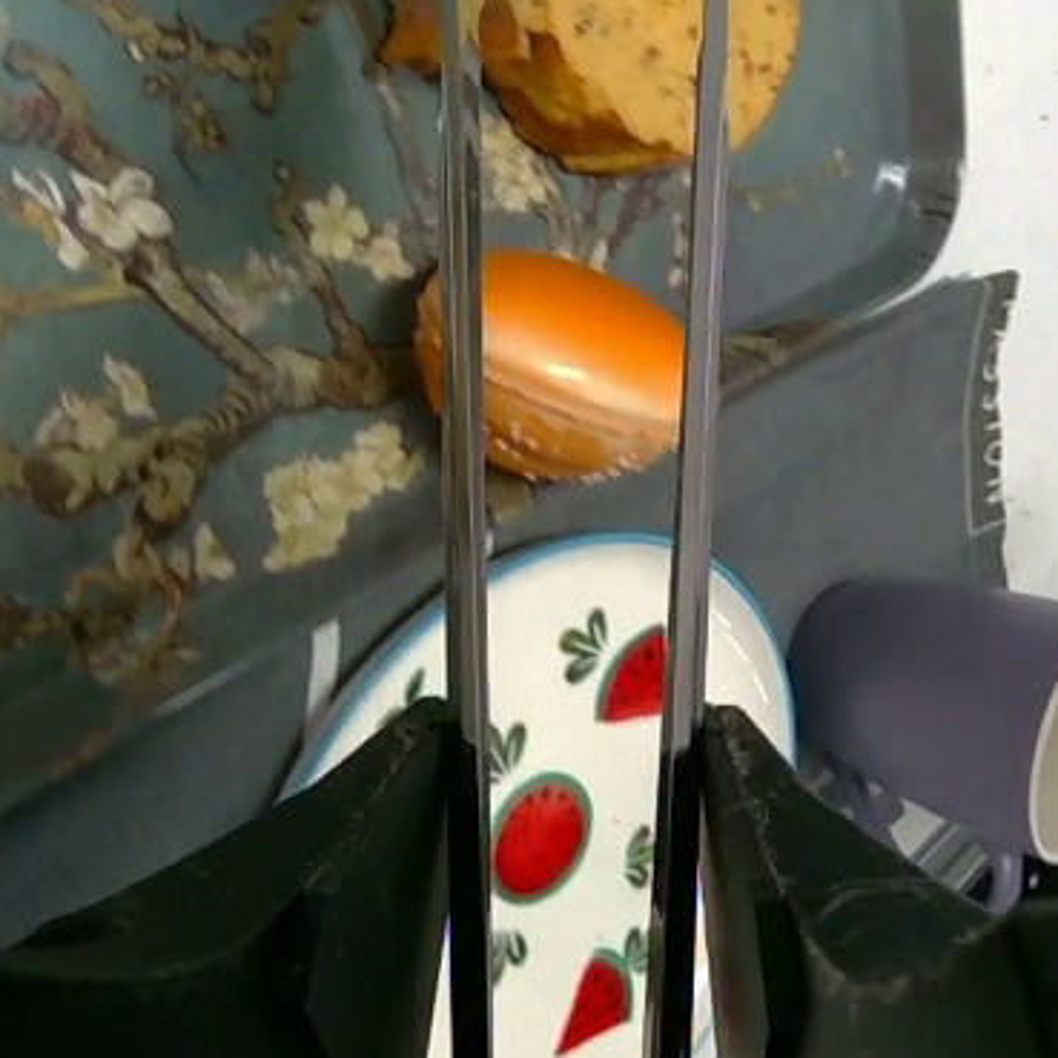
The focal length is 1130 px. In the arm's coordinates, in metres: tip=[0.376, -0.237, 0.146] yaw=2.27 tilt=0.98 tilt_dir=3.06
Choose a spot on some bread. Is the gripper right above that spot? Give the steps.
Bread: pixel (592, 24)
Where the gripper would land: (155, 576)
Offset right in the image ≈ 0.096 m
Offset up in the image ≈ 0.115 m
Image right, in the arm's axes = (cos(yaw), sin(yaw)) = (cos(2.27), sin(2.27)) = (-0.644, 0.765)
Image up, in the arm's axes = (-sin(yaw), cos(yaw)) = (-0.765, -0.644)
Move = offset right × image right + offset up × image up = 0.096 × (-0.644, 0.765) + 0.115 × (-0.765, -0.644) = (-0.150, -0.001) m
Goal = tip + move = (0.376, -0.237) + (-0.150, -0.001) = (0.226, -0.238) m
Distance to move = √((-0.150)² + (-0.001)²) = 0.150 m
Lined up (within 0.02 m)? 0.150 ≥ 0.02, so no
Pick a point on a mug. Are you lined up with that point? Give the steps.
Mug: pixel (987, 703)
Where the gripper would land: (155, 576)
Offset right in the image ≈ 0.221 m
Offset up in the image ≈ -0.065 m
Image right, in the arm's axes = (cos(yaw), sin(yaw)) = (cos(2.27), sin(2.27)) = (-0.644, 0.765)
Image up, in the arm's axes = (-sin(yaw), cos(yaw)) = (-0.765, -0.644)
Move = offset right × image right + offset up × image up = 0.221 × (-0.644, 0.765) + (-0.065) × (-0.765, -0.644) = (-0.093, 0.211) m
Goal = tip + move = (0.376, -0.237) + (-0.093, 0.211) = (0.283, -0.026) m
Distance to move = √((-0.093)² + 0.211²) = 0.231 m
Lined up (within 0.02 m)? 0.231 ≥ 0.02, so no
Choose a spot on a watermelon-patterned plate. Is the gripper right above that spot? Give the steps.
Watermelon-patterned plate: pixel (572, 606)
Where the gripper would land: (155, 576)
Offset right in the image ≈ 0.112 m
Offset up in the image ≈ -0.026 m
Image right, in the arm's axes = (cos(yaw), sin(yaw)) = (cos(2.27), sin(2.27)) = (-0.644, 0.765)
Image up, in the arm's axes = (-sin(yaw), cos(yaw)) = (-0.765, -0.644)
Move = offset right × image right + offset up × image up = 0.112 × (-0.644, 0.765) + (-0.026) × (-0.765, -0.644) = (-0.052, 0.102) m
Goal = tip + move = (0.376, -0.237) + (-0.052, 0.102) = (0.324, -0.135) m
Distance to move = √((-0.052)² + 0.102²) = 0.114 m
Lined up (within 0.02 m)? 0.114 ≥ 0.02, so no
